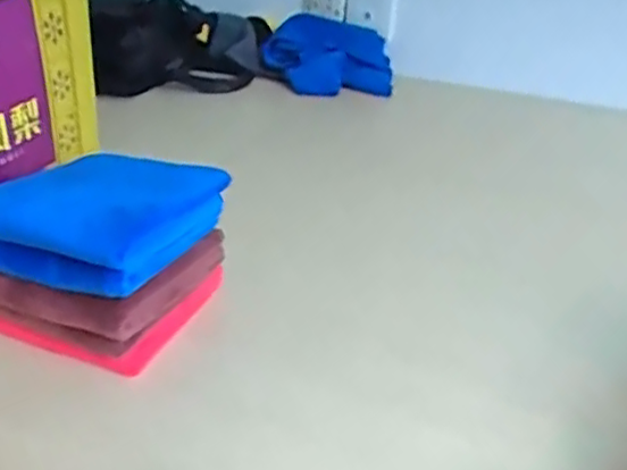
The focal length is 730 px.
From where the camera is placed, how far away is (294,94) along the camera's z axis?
137.0cm

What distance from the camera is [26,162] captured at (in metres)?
0.766

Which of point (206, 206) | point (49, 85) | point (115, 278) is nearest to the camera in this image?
point (115, 278)

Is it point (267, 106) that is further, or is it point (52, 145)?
point (267, 106)

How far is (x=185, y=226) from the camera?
24.37 inches

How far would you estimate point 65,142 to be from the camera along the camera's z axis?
32.70 inches

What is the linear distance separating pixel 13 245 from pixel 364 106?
91.4 centimetres

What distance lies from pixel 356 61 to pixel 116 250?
3.283 ft

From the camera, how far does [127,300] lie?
58.0cm

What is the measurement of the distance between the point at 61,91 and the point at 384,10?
2.810 feet

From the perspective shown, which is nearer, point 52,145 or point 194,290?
point 194,290

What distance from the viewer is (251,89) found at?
4.648 feet

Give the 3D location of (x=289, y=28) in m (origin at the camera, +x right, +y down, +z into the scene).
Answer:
(-0.052, -0.437, 1.551)

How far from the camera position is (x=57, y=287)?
0.584 m

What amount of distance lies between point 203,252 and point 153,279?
3.14 inches

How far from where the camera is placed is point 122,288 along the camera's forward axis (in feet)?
1.865

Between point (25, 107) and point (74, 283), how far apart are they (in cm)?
24.5

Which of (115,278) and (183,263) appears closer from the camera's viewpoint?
(115,278)

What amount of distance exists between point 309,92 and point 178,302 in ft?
2.624

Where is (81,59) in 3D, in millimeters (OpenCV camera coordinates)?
(-252, -190, 782)

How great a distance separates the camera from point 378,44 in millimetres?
1442

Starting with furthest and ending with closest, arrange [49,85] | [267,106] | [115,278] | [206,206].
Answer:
[267,106] > [49,85] > [206,206] > [115,278]

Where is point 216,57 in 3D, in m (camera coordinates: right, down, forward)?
(-0.217, -0.396, 1.623)
